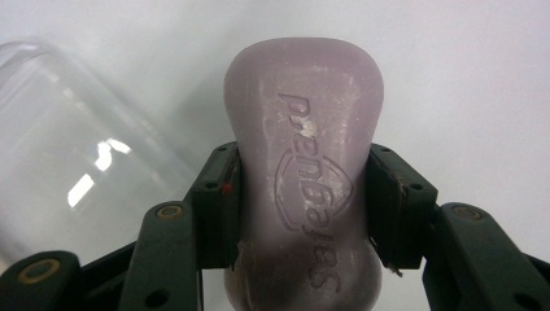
> what is distance between the surface at (286, 166) and the lilac soap bar at (305, 169)
In inches, please. Just the number.
0.2
> camera to the lilac soap bar at (305, 169) longer than camera to the surface at (125, 125)?
No.
> depth from camera for the surface at (286, 166)
In inches, please. Just the number.
3.0
> Camera distance of the surface at (114, 294)? In inches, please. Just the number.
2.4
> I'm trying to tell which is farther from the camera, the surface at (257, 26) or the surface at (232, 200).
surface at (257, 26)
> Could you estimate how far the surface at (191, 23) is from the camera? In inches, please. Just the number.
5.9
